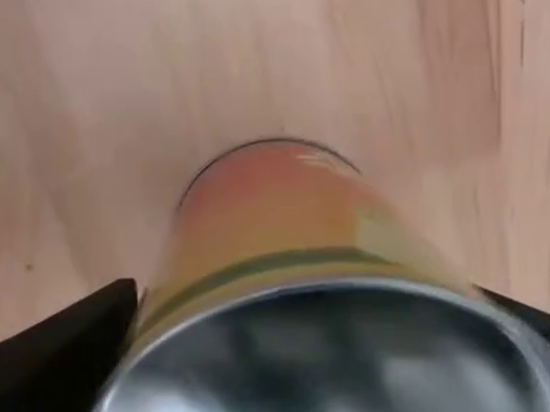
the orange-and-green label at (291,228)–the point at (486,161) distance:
0.10 metres
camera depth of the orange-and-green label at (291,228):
0.08 metres
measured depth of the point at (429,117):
0.15 metres
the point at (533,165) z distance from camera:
0.15 metres
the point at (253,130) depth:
0.14 metres
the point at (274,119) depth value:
0.14 metres
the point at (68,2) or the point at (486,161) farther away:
the point at (486,161)
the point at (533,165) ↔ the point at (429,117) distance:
0.04 metres
